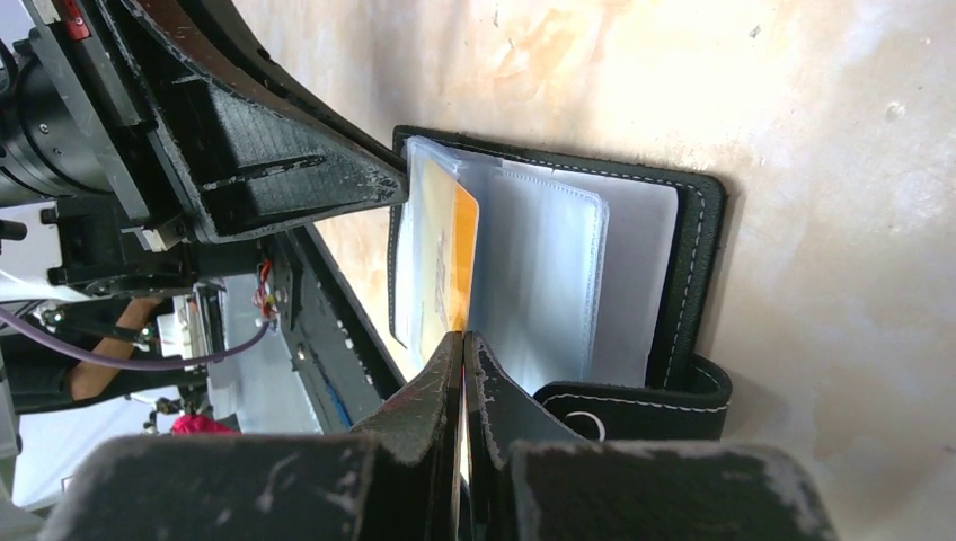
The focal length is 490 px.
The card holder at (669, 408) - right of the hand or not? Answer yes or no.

Yes.

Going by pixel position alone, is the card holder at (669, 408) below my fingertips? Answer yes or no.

Yes.

